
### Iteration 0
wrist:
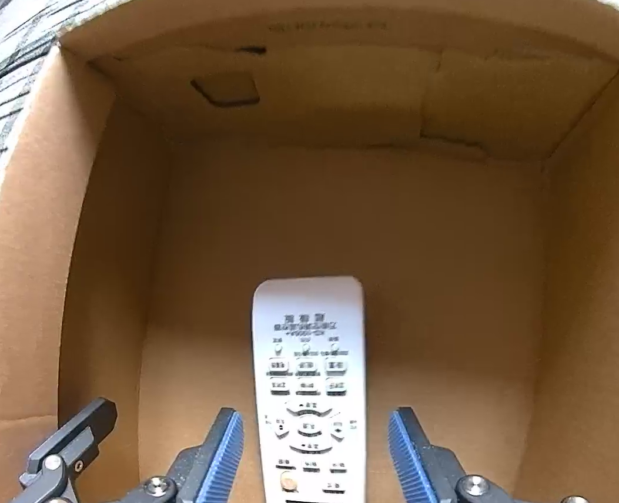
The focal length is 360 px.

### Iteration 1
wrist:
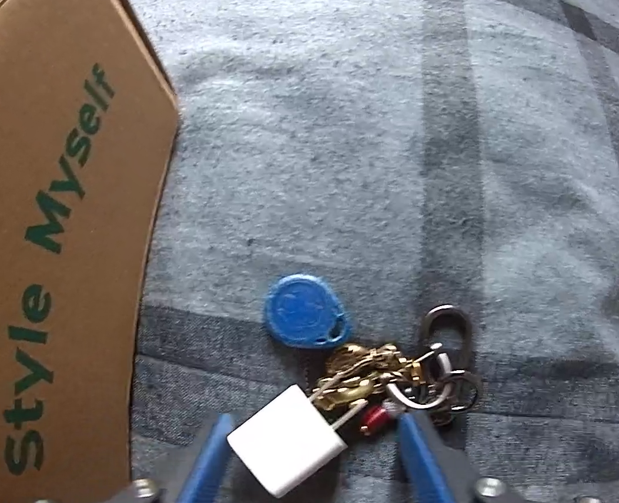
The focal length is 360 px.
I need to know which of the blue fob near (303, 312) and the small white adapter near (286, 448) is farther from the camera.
the blue fob
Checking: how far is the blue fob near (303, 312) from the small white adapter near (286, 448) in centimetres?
around 5 centimetres
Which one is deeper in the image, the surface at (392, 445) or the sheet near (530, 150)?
the sheet near (530, 150)
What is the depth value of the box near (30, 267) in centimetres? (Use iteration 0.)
around 11 centimetres
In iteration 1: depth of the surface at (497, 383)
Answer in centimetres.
around 12 centimetres
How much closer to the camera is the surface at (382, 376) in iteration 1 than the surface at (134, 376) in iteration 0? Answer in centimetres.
5 centimetres
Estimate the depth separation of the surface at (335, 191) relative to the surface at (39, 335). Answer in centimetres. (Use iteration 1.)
around 7 centimetres
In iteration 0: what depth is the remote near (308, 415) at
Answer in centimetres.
around 14 centimetres
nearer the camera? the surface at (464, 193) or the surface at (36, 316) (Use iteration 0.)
the surface at (36, 316)
